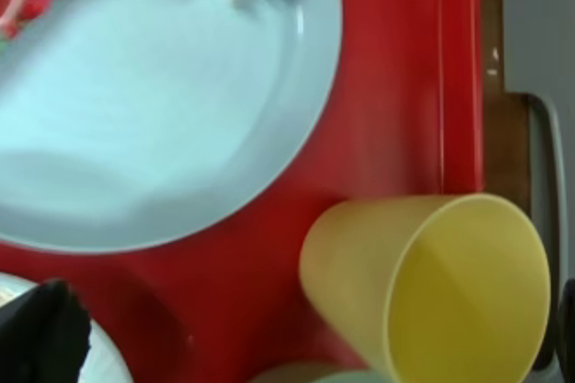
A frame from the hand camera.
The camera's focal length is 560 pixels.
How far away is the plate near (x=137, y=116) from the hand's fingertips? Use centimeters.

14.9 centimeters.

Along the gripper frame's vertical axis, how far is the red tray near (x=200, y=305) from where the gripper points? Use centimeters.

Down: 10.4 centimeters.

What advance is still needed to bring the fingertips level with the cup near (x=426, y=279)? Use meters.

0.119 meters.

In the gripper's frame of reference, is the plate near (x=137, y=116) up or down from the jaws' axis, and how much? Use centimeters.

Down: 2.8 centimeters.

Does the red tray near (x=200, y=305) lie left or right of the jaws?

Left.

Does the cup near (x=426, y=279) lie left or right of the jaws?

Right.

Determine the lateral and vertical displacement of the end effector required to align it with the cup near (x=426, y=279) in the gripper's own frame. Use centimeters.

Right: 4.7 centimeters / down: 10.4 centimeters.

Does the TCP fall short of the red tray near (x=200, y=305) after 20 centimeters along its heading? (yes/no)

No.

